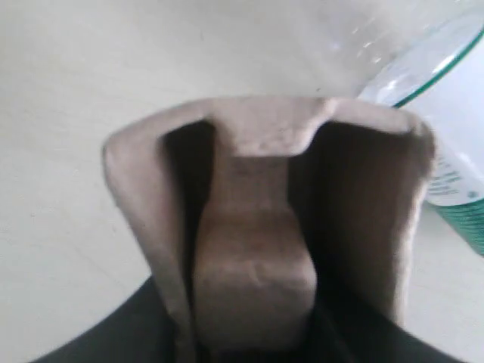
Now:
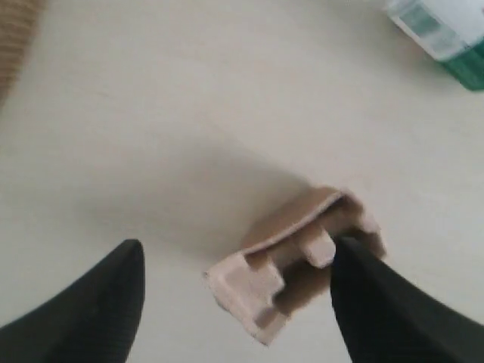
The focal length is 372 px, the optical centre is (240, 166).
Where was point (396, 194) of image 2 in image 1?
out of view
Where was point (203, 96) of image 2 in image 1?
[66, 209]
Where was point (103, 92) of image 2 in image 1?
out of view
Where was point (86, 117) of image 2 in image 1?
out of view
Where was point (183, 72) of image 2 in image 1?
[36, 170]
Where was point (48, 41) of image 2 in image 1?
out of view
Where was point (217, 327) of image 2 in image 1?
out of view
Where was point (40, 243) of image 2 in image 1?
out of view
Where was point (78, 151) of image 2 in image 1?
out of view
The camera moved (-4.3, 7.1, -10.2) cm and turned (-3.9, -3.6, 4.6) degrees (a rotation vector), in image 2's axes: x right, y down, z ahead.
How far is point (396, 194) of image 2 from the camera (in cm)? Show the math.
Match in image 1: out of view, so can't triangulate
Estimated depth ≈ 31.2 cm
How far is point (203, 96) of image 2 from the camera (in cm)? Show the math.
Match in image 1: (66, 209)
Lens distortion: small
With the camera's turn undone = (66, 209) rotated by (3.9, 3.6, -4.6) degrees = (98, 195)
Disparity in x = 98 − 203 = -105 px
Pixels from centre = 98 − 240 = -142 px
Depth = (focal length × move right − pixels from centre × move ahead) ÷ disparity = (372 × (-4.3) − (-142) × (-10.2)) ÷ (-105) = (-1599.6 − 1448.4) ÷ (-105) = -3048 ÷ (-105) = 29.0 cm
